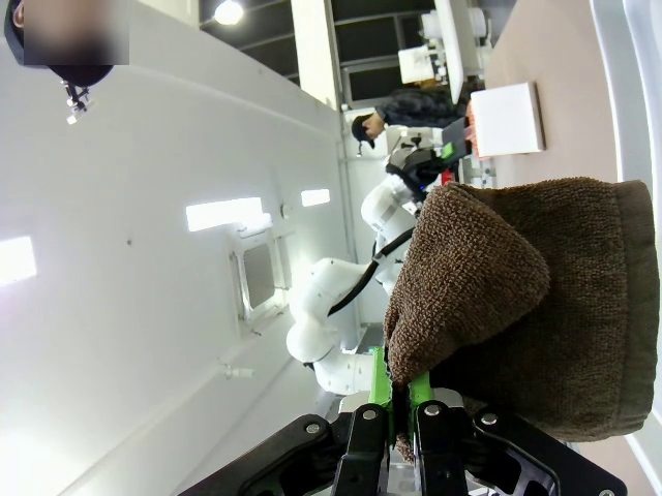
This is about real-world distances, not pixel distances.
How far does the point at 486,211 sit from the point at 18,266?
186.7 centimetres

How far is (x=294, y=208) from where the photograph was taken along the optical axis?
4.370 m

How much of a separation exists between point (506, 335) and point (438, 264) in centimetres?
3.9

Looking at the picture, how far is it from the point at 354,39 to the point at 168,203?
475.3cm

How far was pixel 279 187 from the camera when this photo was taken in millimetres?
4020

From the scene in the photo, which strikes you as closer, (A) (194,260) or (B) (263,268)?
(A) (194,260)

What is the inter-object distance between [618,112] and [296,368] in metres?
4.068

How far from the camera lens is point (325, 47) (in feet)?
17.697

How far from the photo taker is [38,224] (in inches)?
55.91

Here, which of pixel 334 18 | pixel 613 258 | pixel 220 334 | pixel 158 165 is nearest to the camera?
pixel 613 258

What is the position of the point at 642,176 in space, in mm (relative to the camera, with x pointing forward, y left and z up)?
(200, -232, 61)

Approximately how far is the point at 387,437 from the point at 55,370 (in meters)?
1.938

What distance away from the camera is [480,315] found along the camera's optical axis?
109 mm

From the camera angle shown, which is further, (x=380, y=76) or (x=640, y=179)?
(x=380, y=76)

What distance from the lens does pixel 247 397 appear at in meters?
3.045

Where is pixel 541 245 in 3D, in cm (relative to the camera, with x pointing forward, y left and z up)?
(11.8, -7.6, 0.5)

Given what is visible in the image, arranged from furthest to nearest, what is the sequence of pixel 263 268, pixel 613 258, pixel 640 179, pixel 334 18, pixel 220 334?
pixel 334 18 → pixel 263 268 → pixel 220 334 → pixel 640 179 → pixel 613 258

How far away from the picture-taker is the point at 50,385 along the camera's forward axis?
1381mm

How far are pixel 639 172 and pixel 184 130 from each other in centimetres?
277.1

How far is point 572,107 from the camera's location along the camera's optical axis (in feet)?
1.110

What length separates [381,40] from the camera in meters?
5.402

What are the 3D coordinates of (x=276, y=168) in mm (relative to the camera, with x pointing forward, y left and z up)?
(3984, 530, 979)

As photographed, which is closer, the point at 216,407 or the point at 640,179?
the point at 640,179
